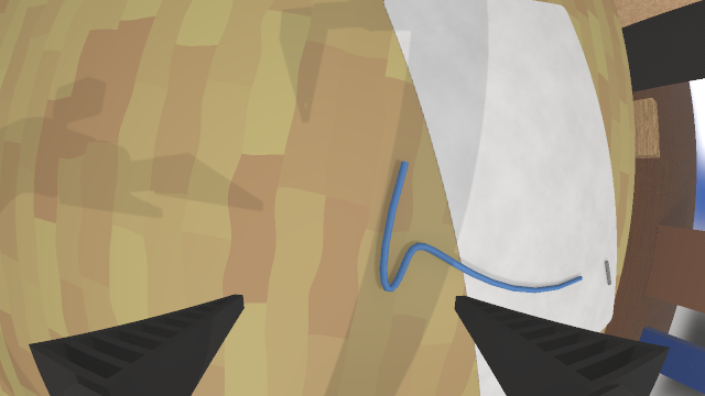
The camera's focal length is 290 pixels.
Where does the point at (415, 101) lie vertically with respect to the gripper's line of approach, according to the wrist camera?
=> Estimate: 5.2 inches up.
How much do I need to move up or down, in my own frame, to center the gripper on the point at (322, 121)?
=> 4.3 inches up in the tool frame.
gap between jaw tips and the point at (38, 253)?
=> roughly 13.5 inches
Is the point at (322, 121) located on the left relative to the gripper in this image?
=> Yep.
